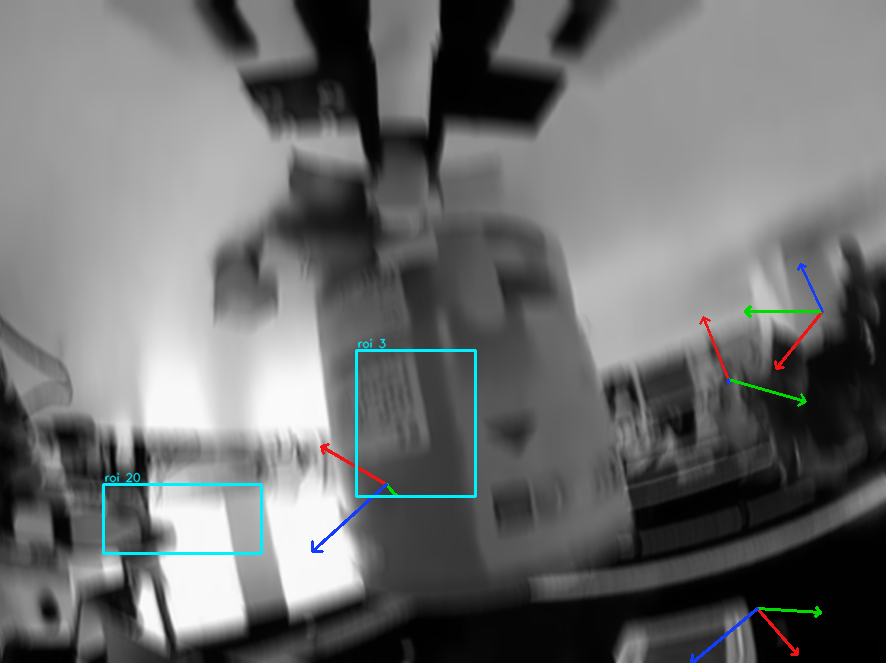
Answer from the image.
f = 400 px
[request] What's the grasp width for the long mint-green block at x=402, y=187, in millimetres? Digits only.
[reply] 15
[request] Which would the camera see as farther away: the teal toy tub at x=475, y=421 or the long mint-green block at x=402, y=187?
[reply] teal toy tub
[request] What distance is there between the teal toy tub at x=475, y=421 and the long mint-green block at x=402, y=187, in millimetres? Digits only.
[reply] 115
